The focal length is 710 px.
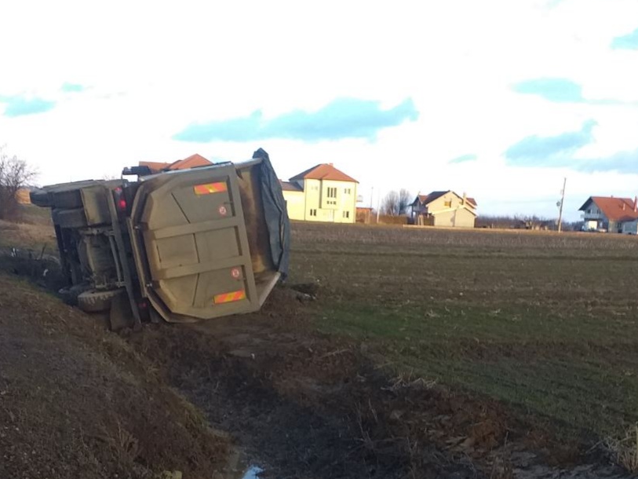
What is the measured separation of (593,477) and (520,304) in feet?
33.8

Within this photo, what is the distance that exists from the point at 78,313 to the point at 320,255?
61.4 feet

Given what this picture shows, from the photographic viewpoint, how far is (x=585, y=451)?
5981 mm

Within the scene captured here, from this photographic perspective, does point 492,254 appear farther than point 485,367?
Yes

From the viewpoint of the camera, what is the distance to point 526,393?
312 inches

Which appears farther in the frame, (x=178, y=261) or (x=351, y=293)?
(x=351, y=293)

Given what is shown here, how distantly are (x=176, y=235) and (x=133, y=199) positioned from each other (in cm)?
82

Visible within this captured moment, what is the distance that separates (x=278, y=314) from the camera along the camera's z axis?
12669 millimetres

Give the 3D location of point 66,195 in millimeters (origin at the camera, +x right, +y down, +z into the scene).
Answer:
(-3785, -659, 10901)

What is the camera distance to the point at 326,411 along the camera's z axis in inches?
320

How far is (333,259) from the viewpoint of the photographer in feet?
89.5

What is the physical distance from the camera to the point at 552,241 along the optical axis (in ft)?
162

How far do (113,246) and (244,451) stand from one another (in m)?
4.37

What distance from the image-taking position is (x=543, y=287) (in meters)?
19.2

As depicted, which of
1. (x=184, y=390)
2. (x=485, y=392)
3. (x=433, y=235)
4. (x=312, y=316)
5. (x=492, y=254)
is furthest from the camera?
(x=433, y=235)

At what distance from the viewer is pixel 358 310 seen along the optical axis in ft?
45.7

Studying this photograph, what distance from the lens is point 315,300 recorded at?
14828 millimetres

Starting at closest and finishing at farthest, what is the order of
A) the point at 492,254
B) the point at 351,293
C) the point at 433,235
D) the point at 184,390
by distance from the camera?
the point at 184,390
the point at 351,293
the point at 492,254
the point at 433,235

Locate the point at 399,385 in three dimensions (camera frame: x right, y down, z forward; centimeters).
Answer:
(92, 167, 803)

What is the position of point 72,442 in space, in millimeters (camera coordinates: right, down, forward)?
(-1901, 1568, 5533)

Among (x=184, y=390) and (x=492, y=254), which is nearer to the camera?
(x=184, y=390)

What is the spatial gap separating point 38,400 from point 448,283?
14841mm

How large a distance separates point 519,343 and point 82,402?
671cm
